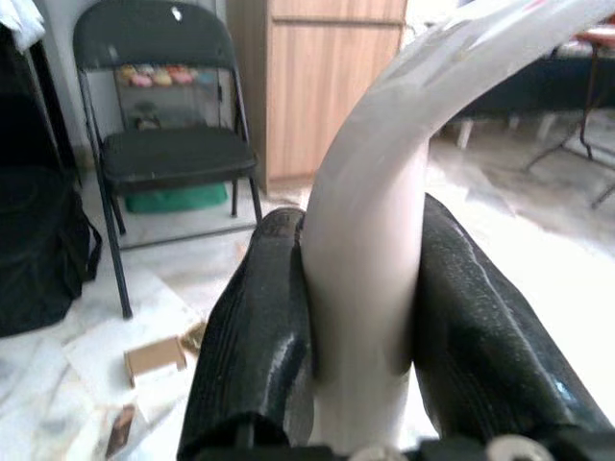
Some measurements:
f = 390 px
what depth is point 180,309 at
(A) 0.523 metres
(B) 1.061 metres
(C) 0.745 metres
(B)
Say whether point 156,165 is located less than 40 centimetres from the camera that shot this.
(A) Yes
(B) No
(B)
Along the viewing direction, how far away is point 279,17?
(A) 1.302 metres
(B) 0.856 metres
(A)
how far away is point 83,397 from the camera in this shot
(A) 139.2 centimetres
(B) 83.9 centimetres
(B)
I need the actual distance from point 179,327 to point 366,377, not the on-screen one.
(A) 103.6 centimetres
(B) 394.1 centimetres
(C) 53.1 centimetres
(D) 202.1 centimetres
(A)
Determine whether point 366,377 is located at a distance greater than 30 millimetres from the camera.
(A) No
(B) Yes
(B)
